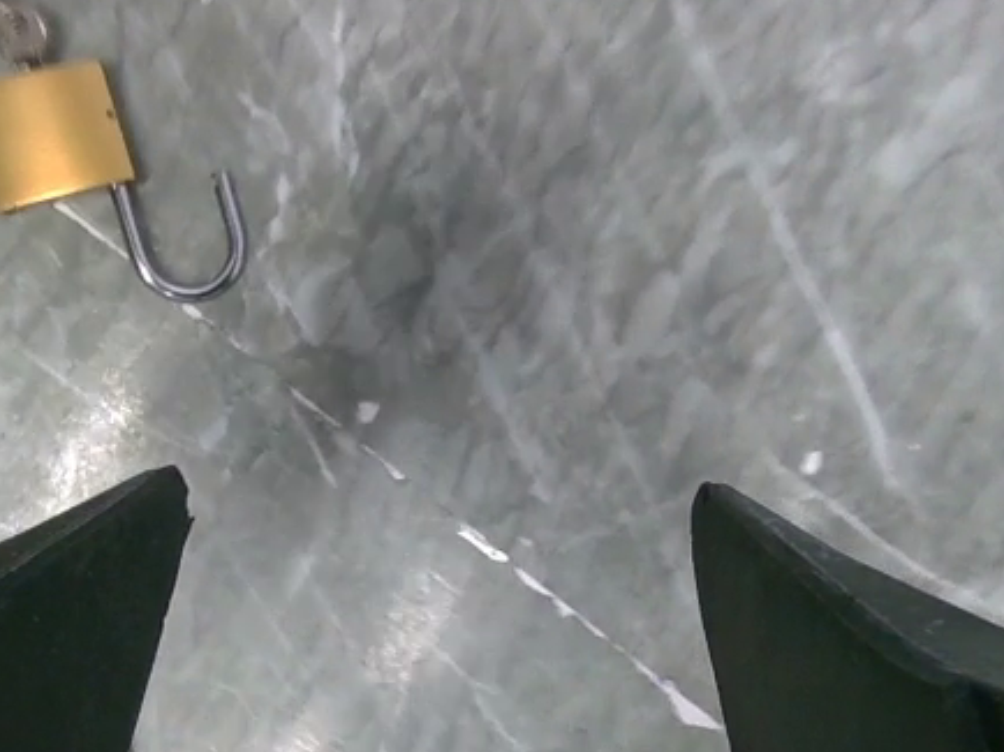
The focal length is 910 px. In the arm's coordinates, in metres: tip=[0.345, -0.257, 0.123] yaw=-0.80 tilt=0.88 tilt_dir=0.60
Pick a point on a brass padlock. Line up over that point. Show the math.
Brass padlock: pixel (42, 126)
Where the gripper would land: (375, 447)
Offset right in the image: about -0.085 m
Offset up in the image: about 0.082 m
Image right, in the arm's axes = (cos(yaw), sin(yaw)) = (cos(-0.80), sin(-0.80)) = (0.697, -0.717)
Image up, in the arm's axes = (-sin(yaw), cos(yaw)) = (0.717, 0.697)
Move = offset right * image right + offset up * image up = -0.085 * (0.697, -0.717) + 0.082 * (0.717, 0.697) = (0.000, 0.118) m
Target = tip + move = (0.345, -0.257) + (0.000, 0.118) = (0.345, -0.139) m
Length of the move = sqrt(0.000^2 + 0.118^2) = 0.118 m
Lined up to begin with (within 0.02 m)? 0.118 >= 0.02, so no
